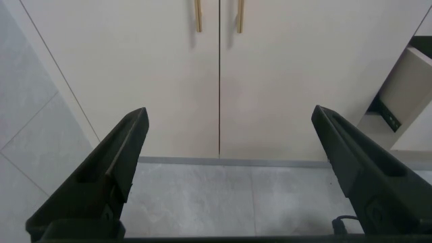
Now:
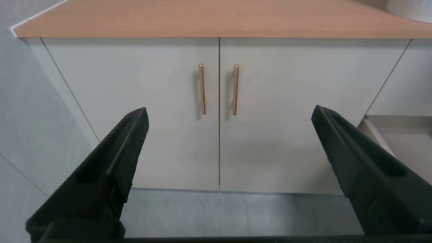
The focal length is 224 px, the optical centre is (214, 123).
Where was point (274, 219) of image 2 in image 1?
[284, 193]
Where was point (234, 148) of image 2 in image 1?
[238, 93]
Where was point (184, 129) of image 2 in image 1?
[175, 62]
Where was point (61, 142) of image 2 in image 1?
[12, 73]
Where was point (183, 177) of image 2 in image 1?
[176, 139]
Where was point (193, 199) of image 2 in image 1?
[189, 172]
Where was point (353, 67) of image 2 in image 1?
out of view
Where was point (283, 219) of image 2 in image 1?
[295, 193]
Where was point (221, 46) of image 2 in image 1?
out of view
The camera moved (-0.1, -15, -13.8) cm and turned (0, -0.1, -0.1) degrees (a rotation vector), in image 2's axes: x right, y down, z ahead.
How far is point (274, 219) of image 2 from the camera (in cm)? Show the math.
Match in image 1: (284, 193)
Lens distortion: small
With the camera's turn undone = (284, 193) rotated by (0, 0.1, 0.1) degrees = (284, 193)
Disparity in y = 193 - 219 = -26 px
Pixels from centre = 193 - 123 = 70 px
Depth = (focal length * move down - pixels from centre * move ahead) / disparity = (224 * (-15) - 70 * (-13.8)) / (-26) = (-3360 - (-966)) / (-26) = -2394 / (-26) = 92.1 cm
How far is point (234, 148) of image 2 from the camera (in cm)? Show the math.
Match in image 1: (238, 93)
Lens distortion: small
With the camera's turn undone = (238, 93) rotated by (0, 0.1, 0.1) degrees = (238, 93)
Disparity in y = 93 - 148 = -55 px
Pixels from centre = 93 - 123 = -30 px
Depth = (focal length * move down - pixels from centre * move ahead) / disparity = (224 * (-15) - (-30) * (-13.8)) / (-55) = (-3360 - 414) / (-55) = -3774 / (-55) = 68.6 cm
